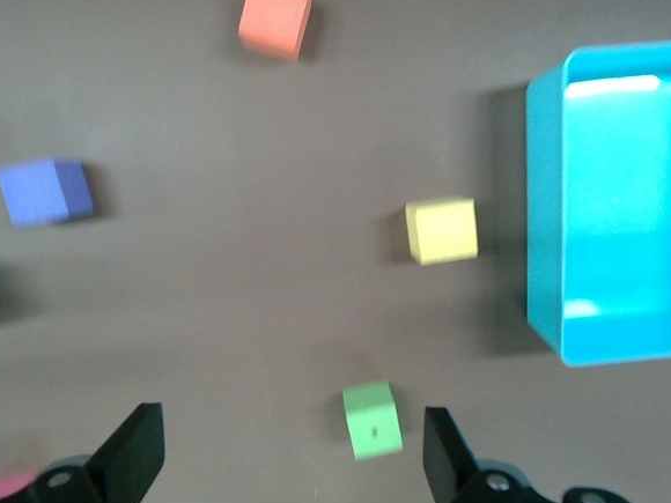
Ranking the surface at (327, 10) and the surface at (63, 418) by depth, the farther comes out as the surface at (63, 418).
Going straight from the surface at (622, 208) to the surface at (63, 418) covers 770 millimeters.
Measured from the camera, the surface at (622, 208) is 556 millimeters away.
